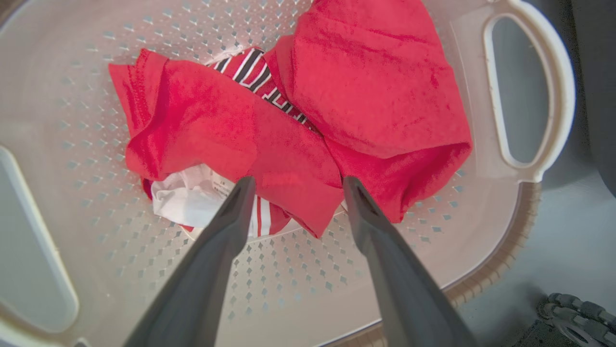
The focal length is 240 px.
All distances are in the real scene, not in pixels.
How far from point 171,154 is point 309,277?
5.66 inches

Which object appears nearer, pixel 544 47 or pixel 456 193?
pixel 544 47

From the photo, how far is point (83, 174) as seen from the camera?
6.03 inches

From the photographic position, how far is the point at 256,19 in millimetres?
178

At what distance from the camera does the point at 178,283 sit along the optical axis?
0.199 feet

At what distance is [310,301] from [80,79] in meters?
0.214

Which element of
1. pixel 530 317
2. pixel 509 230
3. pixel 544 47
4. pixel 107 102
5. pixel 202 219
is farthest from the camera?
pixel 530 317

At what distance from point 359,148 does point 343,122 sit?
0.078 feet

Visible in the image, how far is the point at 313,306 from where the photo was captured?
0.534 feet

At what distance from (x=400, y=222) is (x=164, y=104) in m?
0.211

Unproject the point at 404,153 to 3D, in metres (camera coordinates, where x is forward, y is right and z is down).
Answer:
(0.182, 0.076, -0.009)

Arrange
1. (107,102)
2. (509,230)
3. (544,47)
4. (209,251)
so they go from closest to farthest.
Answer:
1. (209,251)
2. (544,47)
3. (509,230)
4. (107,102)

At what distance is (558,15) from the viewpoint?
0.305m

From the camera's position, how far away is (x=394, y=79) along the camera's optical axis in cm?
15.7

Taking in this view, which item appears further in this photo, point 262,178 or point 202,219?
point 202,219

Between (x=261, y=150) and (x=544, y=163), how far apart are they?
6.99 inches

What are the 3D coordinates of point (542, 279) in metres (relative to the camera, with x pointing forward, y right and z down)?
(0.357, 0.376, 0.182)

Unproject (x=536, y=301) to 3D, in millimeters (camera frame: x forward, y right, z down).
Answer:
(356, 367, 217)

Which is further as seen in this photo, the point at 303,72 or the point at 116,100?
the point at 116,100

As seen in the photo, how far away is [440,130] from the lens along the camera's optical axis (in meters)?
0.157

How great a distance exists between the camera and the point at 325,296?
16.9cm

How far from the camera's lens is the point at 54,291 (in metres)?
0.115

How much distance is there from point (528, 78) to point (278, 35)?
0.317 meters
